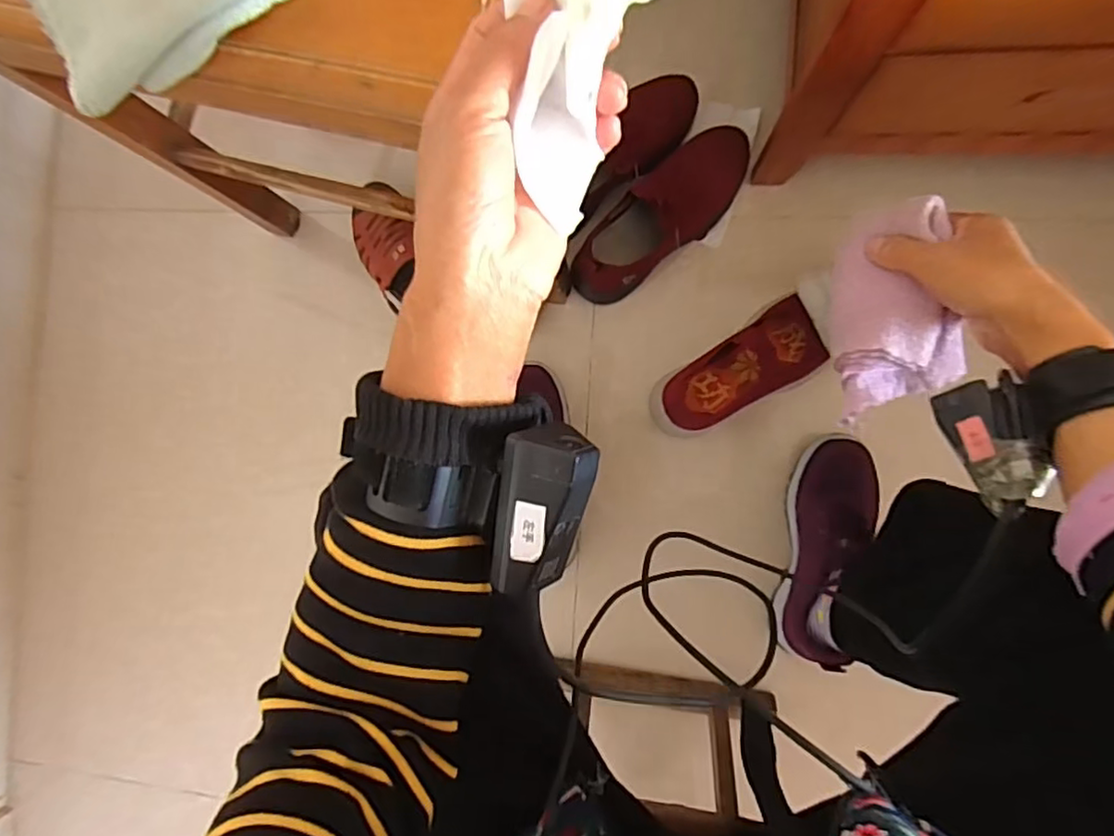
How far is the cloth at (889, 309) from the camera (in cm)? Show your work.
Edge pixels: (940, 197), (850, 425)
Actual size across the line of sight ≈ 16.5 cm
Size in the image = √((940 − 850)² + (425 − 197)²) = 245 px
Focal length ≈ 630 px
Distance = focal length × actual size / size in the image = 630 × 16.5 / 245 = 42.4 cm
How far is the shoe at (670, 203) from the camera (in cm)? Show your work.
Edge pixels: (571, 285), (749, 147)
Actual size across the line of sight ≈ 25.0 cm
Size in the image = √((749 − 571)² + (285 − 147)²) = 225 px
Distance = focal length × actual size / size in the image = 630 × 25.0 / 225 = 70.0 cm
